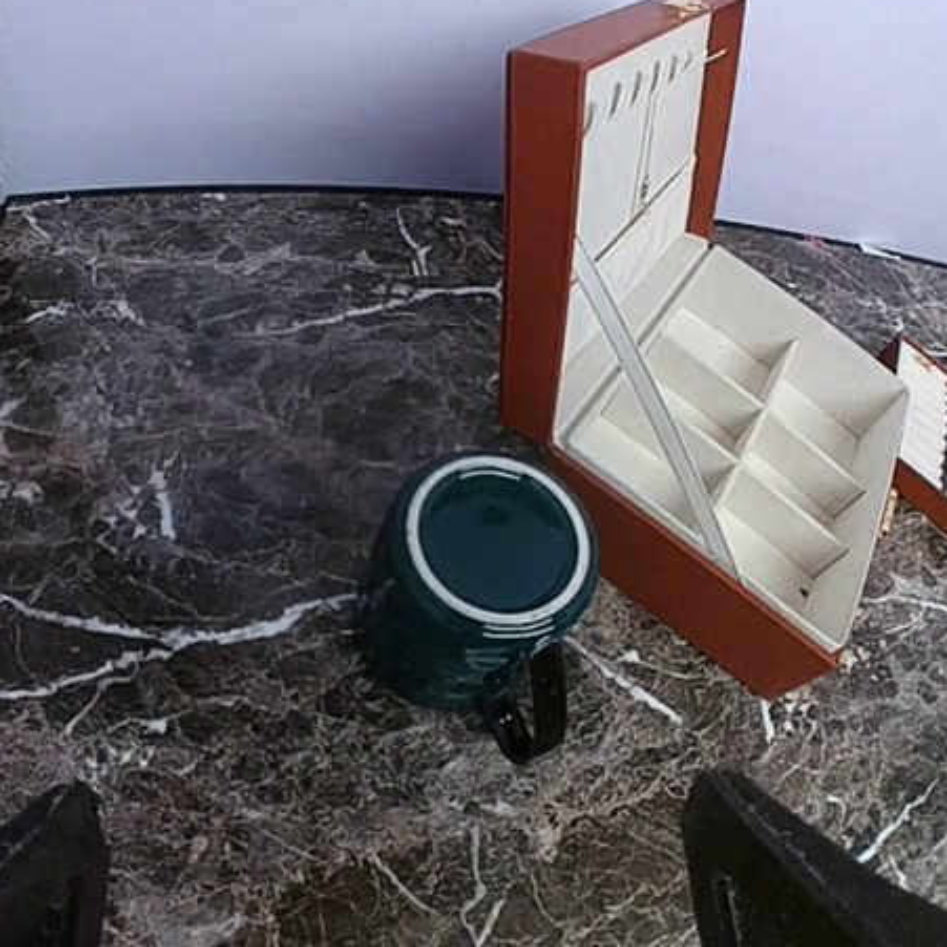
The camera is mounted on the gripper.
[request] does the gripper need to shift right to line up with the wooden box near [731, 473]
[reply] yes
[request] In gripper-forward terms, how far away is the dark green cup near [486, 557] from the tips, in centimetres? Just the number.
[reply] 15.3
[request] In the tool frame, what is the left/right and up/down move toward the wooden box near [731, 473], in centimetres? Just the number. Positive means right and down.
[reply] [18.1, 6.8]
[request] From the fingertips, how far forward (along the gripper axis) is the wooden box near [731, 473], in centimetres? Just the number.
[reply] 25.3
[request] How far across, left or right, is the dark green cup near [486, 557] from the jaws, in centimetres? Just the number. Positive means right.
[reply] 3.4
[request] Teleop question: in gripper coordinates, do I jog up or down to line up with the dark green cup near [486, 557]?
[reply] down
